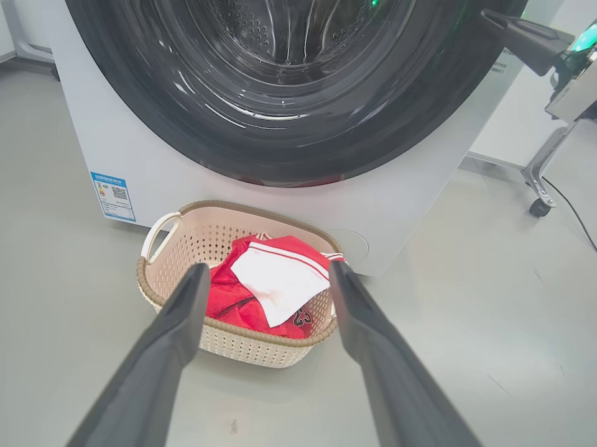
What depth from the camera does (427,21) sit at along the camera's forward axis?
0.308m

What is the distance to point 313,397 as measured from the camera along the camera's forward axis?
414 millimetres

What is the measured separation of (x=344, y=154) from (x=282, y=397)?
327mm

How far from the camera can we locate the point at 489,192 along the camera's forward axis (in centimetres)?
98.5

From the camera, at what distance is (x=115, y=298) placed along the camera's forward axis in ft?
1.302

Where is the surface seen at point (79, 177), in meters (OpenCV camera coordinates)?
(-0.396, -0.084, 0.512)

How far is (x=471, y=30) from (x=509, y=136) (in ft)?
2.744

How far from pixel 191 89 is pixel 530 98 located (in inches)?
38.17

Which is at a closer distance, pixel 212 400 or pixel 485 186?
pixel 212 400

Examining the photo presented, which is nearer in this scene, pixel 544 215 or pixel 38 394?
pixel 38 394

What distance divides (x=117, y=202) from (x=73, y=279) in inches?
5.46

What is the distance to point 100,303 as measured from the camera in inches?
15.11

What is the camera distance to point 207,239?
46.0cm

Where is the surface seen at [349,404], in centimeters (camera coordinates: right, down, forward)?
(7.3, 25.7, 42.6)

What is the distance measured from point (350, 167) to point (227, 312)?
0.242 meters

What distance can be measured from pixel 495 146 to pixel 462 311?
651mm

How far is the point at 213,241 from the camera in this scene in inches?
18.39

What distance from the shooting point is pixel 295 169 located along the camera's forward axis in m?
0.392

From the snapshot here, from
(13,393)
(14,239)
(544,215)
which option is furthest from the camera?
(544,215)

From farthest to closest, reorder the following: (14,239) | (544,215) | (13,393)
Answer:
(544,215), (14,239), (13,393)

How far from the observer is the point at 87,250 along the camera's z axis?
427mm

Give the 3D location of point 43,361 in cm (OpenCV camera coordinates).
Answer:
(-30.0, 16.2, 31.3)

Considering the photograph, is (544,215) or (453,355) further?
(544,215)
